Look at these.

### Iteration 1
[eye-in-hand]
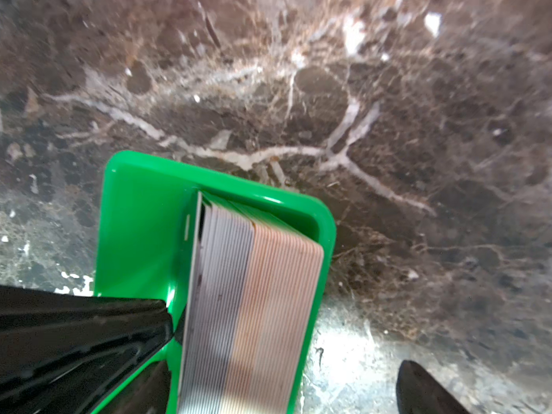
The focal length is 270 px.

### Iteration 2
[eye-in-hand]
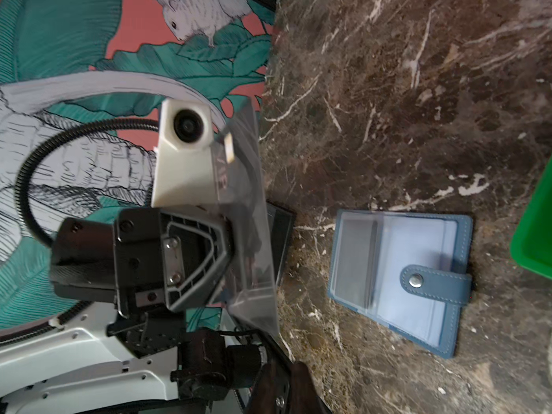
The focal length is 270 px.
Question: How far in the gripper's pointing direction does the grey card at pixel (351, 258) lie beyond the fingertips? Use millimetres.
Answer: 188 mm.

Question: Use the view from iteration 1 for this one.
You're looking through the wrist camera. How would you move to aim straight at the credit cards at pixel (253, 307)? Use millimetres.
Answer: 9 mm to the left / 22 mm up.

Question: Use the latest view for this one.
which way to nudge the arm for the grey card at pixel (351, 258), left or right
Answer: Right.

